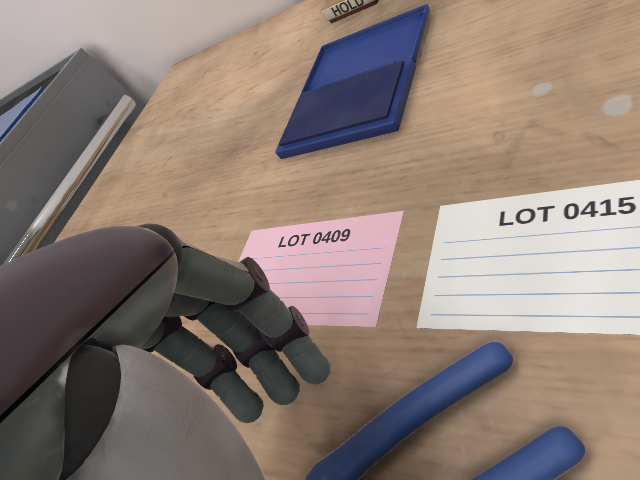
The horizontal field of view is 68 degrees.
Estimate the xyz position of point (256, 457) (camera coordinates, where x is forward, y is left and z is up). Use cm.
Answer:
(24.2, 3.2, -11.0)

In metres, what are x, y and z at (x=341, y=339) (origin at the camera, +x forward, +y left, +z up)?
(0.255, -0.012, -0.053)

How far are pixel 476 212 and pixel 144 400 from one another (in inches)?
8.43

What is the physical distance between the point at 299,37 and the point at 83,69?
0.408 m

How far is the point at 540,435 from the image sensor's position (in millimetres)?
170

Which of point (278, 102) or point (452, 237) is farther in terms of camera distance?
point (278, 102)

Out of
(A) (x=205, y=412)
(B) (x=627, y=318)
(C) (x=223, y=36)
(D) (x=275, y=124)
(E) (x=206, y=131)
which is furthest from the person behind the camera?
(C) (x=223, y=36)

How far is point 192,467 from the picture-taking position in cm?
7.8

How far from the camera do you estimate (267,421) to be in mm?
251

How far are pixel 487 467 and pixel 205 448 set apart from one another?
5.57 inches

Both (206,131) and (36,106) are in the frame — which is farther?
(36,106)

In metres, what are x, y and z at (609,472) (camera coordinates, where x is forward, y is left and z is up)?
(0.161, -0.098, -0.079)

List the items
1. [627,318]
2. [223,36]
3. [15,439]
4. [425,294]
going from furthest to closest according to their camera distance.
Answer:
1. [223,36]
2. [425,294]
3. [627,318]
4. [15,439]

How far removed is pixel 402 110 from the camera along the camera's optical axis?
33.8cm

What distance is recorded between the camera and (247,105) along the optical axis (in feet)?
1.631

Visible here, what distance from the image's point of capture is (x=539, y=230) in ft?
0.749

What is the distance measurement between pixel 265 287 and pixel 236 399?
0.055 metres

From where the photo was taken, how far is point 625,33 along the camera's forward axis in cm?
27.1

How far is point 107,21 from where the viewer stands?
2.332 feet

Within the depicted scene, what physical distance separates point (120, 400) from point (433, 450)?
0.157 m

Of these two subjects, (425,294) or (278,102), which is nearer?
(425,294)

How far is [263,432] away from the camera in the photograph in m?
0.248

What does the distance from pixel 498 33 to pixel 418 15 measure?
90 mm
